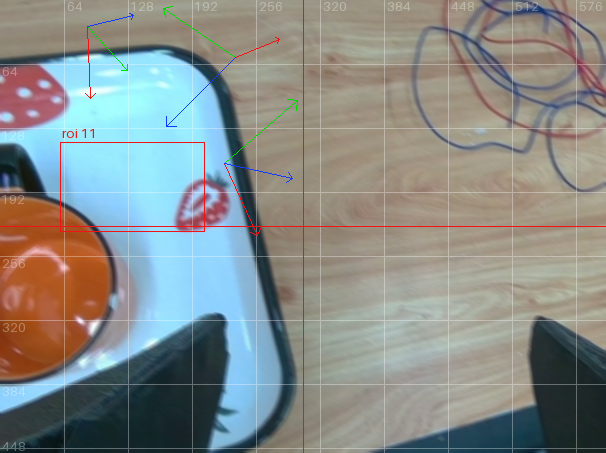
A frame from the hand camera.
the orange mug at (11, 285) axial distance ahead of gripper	11.5 centimetres
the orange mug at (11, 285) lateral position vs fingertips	left: 21.5 centimetres
